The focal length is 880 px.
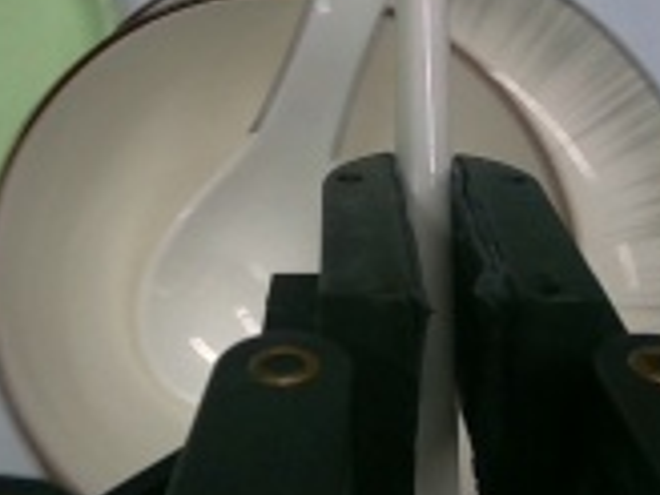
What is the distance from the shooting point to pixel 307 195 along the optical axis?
195 millimetres

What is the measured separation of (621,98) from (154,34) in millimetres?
133

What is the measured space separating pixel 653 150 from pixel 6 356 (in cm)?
17.2

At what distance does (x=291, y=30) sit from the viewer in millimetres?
180

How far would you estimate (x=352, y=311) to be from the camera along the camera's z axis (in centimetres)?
7.2

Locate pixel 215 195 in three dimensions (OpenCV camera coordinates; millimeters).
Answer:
(-26, -12, 197)

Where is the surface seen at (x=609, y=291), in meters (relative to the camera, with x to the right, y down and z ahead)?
(0.079, 0.012, 0.245)

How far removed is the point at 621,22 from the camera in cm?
26.9

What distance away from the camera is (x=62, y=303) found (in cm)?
18.6

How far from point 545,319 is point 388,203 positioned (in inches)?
0.82

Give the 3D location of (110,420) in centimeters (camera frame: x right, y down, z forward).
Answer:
(-4.7, 3.7, 19.1)

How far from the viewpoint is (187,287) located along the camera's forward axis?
8.11 inches

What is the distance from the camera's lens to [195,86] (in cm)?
18.5

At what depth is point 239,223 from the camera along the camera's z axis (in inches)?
7.92

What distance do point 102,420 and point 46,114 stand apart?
66 millimetres

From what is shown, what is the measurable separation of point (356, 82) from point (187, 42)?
0.035m

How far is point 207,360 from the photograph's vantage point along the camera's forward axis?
0.210 meters

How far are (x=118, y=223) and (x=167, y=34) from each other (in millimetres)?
48
